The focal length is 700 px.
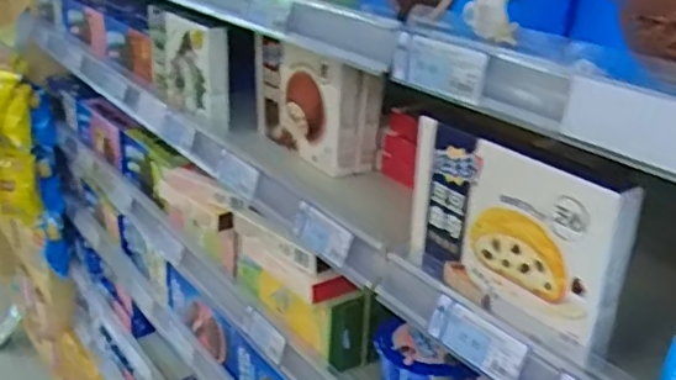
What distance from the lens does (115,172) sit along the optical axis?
1.368 m

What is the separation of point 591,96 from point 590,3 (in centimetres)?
5.9

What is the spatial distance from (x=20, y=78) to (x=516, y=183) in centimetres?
143.3

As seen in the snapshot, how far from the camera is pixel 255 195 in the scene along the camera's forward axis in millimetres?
829

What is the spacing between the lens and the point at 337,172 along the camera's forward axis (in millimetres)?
841

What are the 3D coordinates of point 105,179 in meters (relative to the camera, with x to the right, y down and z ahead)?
(-0.462, -0.021, 1.400)

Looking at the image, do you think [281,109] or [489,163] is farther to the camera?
[281,109]

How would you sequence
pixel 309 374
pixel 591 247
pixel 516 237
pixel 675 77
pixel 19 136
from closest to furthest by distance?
pixel 675 77 → pixel 591 247 → pixel 516 237 → pixel 309 374 → pixel 19 136

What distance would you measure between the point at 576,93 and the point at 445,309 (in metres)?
0.223

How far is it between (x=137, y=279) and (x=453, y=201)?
0.980 m

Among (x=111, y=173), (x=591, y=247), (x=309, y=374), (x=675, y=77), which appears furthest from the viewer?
(x=111, y=173)

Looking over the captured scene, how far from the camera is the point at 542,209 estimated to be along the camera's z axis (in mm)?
488

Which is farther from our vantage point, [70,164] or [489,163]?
[70,164]

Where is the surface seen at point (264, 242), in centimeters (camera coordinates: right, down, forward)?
(-8.6, 6.1, 82.6)

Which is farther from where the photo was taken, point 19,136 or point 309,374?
point 19,136

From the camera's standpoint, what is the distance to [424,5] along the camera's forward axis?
0.543 meters

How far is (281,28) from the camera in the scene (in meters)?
0.688

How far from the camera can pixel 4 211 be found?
1706 millimetres

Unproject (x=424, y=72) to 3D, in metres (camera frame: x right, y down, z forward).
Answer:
(0.066, -0.090, 0.536)

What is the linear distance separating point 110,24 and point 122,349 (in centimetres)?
80.4

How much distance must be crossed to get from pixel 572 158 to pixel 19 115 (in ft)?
4.308

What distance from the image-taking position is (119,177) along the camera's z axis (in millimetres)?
1374

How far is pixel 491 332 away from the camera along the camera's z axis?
1.789 feet
